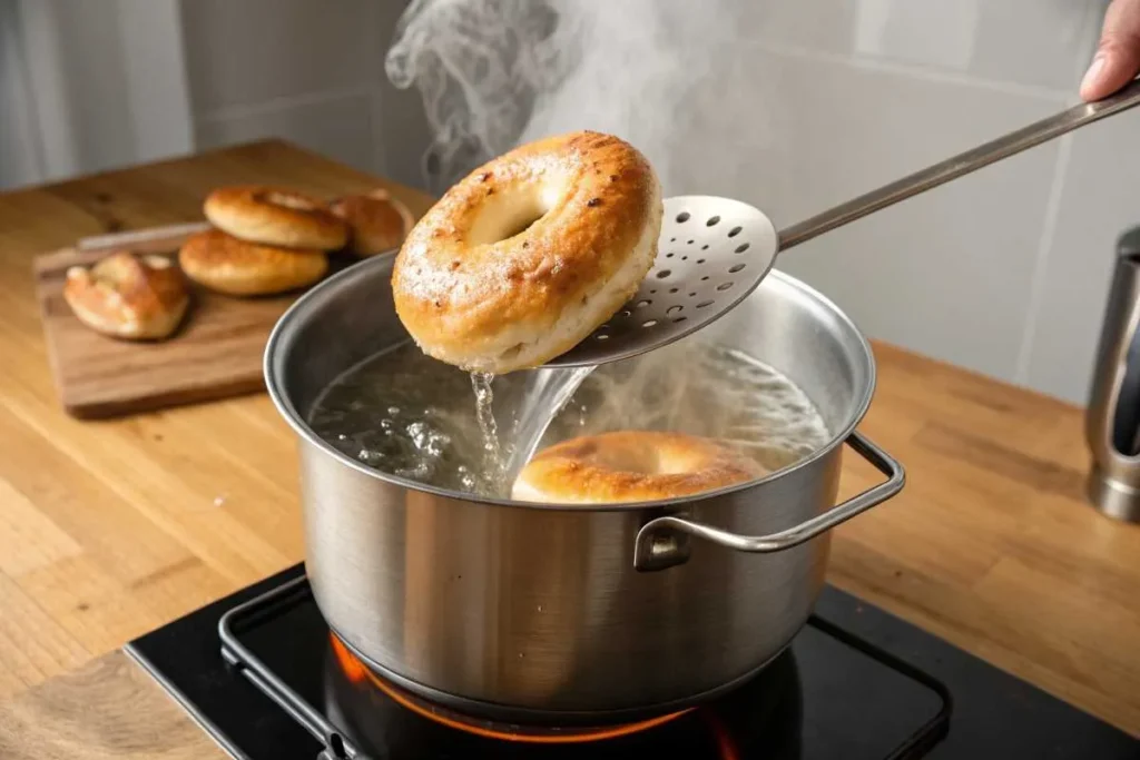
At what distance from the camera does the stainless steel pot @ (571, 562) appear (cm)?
Approximately 62.3 centimeters

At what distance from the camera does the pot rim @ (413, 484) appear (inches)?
Approximately 24.3 inches

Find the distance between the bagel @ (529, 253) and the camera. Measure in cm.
Approximately 66.6 centimeters

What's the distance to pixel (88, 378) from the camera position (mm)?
Approximately 962 millimeters

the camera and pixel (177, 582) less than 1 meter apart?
Yes

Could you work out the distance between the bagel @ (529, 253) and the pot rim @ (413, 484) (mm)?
Approximately 107 millimeters

